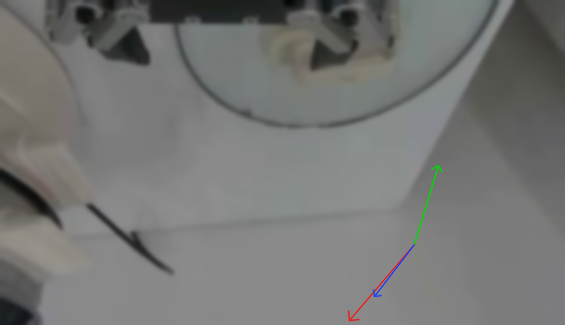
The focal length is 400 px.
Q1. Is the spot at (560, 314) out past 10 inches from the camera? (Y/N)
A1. Y.

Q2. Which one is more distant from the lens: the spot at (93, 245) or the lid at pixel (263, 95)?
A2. The spot at (93, 245) lies farther out.

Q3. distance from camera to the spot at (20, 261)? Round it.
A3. Close to 10 inches.

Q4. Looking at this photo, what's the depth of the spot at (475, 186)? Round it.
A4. Its depth is about 28 inches.

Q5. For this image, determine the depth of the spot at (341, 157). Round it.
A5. Around 22 inches.

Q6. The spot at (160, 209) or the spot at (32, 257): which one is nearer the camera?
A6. The spot at (32, 257) is in front.

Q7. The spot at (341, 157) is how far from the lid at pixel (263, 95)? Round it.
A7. Roughly 7 inches.

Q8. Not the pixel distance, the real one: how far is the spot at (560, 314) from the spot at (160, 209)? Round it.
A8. I get 24 inches.

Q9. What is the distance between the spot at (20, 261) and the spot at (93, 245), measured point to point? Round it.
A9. Somewhere around 17 inches.

